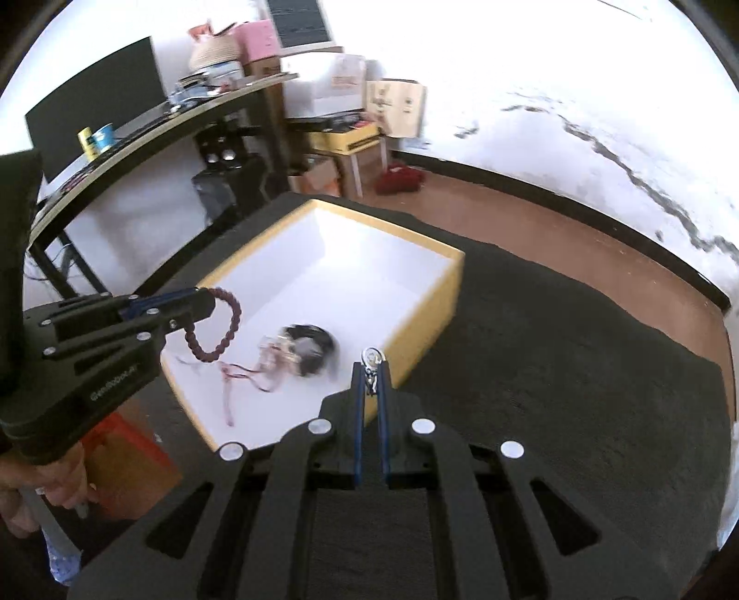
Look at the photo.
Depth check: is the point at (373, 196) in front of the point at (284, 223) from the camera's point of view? No
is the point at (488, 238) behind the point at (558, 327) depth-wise Yes
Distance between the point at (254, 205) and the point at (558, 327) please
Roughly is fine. ~1.16 meters
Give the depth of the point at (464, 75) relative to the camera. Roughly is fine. ~1.02 meters
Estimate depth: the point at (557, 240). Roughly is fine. ~1.10 meters
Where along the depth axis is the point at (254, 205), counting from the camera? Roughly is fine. ~1.09 meters
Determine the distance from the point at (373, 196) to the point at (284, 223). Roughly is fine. ~1.17 meters
